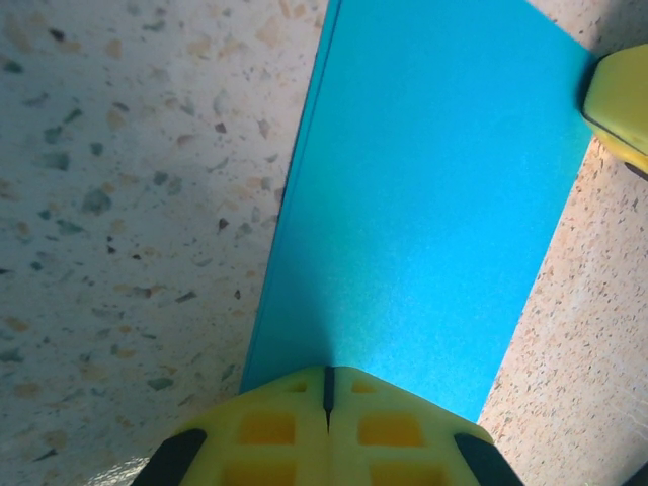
Give me the range from the camera to the spot at (x=140, y=431). Answer in centimetres. Number only. 7.3
The spot at (x=552, y=200) further away than the spot at (x=331, y=67)? (Y/N) Y
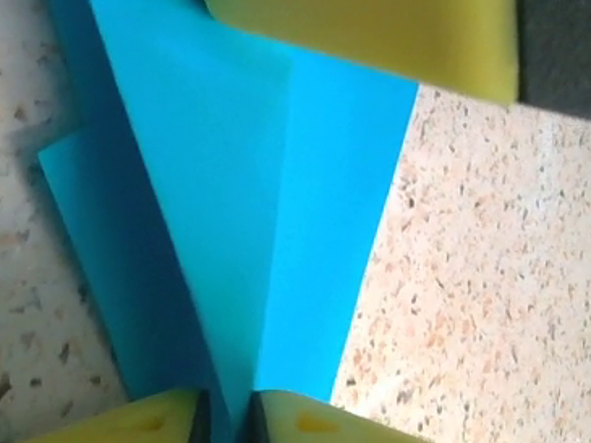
Give me the range from the camera to the spot at (x=261, y=159). Answer in centimetres. Number only. 9.2
The spot at (x=311, y=317) further away than the spot at (x=52, y=244)? (Y/N) Y
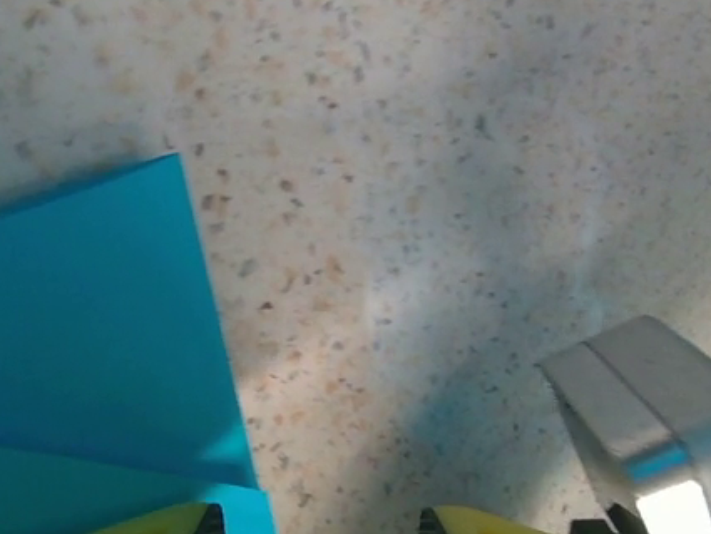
Give me the range from the camera to the spot at (x=218, y=230). Answer in centimetres. Number only. 10.0
The spot at (x=204, y=241) further away than the spot at (x=455, y=487)? (Y/N) N
